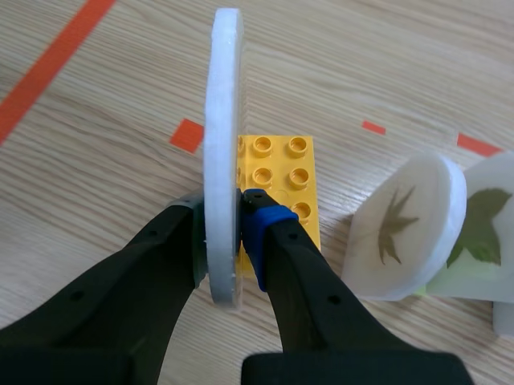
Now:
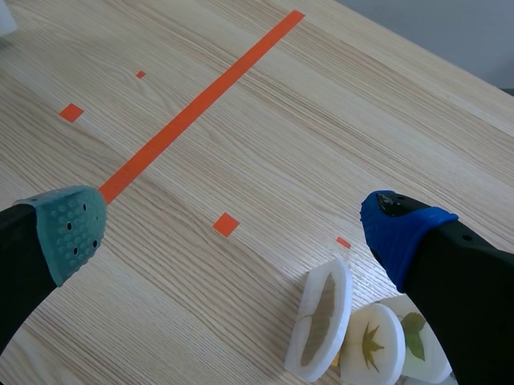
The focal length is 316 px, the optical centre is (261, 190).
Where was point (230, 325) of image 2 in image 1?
hidden
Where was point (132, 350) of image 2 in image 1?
hidden
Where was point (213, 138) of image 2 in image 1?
[148, 19]
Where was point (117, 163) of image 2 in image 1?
[9, 80]
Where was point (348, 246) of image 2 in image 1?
[383, 132]
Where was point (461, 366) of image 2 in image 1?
on the gripper
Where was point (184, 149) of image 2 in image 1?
[107, 43]
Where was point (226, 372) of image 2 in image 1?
[230, 352]
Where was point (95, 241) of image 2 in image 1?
on the gripper
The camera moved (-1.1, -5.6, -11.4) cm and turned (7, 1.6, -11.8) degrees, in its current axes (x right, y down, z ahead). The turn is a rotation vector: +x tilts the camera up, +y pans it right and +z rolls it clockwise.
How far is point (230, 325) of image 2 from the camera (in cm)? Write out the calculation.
Match in image 1: hidden, so can't triangulate
Estimated depth: about 28.8 cm
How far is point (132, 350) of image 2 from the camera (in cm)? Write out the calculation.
Match in image 1: hidden, so can't triangulate
Estimated depth: about 26.9 cm
